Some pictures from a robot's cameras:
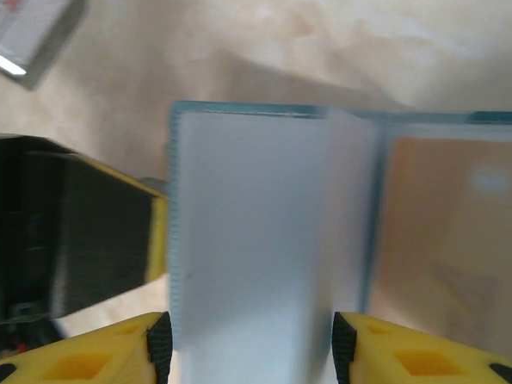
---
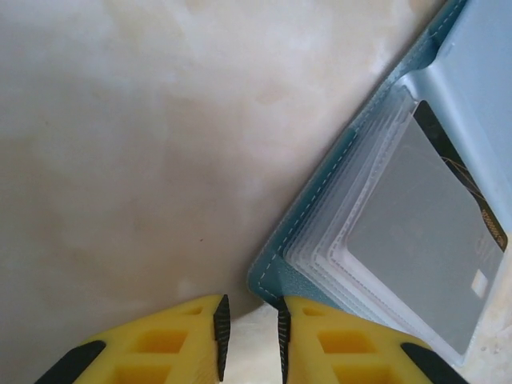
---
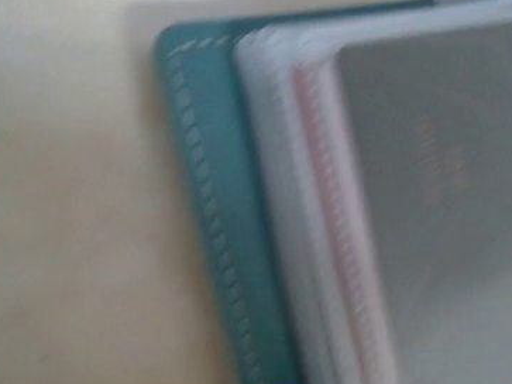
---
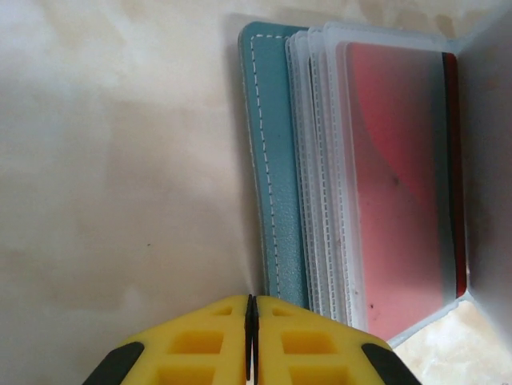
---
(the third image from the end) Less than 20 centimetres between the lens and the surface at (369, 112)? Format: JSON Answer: {"answer": true}
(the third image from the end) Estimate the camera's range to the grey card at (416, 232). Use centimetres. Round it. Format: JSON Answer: {"answer_cm": 10}
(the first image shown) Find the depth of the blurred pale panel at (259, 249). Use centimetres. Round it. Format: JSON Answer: {"answer_cm": 10}
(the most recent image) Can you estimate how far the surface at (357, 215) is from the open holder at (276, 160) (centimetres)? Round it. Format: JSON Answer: {"answer_cm": 3}
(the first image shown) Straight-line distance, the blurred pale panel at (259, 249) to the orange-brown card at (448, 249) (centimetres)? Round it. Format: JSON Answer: {"answer_cm": 6}
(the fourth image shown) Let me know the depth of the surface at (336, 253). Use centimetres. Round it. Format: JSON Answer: {"answer_cm": 8}
